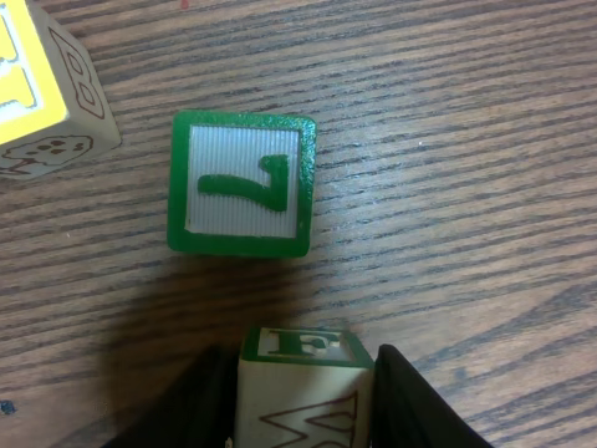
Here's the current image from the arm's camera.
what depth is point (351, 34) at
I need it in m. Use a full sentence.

From the viewpoint of this photo, point (351, 34) is 0.114 m away.

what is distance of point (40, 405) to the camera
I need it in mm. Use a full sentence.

The estimated depth of point (40, 405) from the camera is 111 mm.

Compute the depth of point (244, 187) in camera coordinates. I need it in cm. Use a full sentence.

In camera coordinates, point (244, 187) has a depth of 8.3 cm.

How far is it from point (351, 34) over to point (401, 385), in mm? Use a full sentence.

The segment joining point (351, 34) and point (401, 385) has a length of 92 mm.

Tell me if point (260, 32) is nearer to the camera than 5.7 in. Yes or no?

Yes

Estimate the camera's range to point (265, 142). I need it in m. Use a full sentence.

Point (265, 142) lies at roughly 0.083 m from the camera.

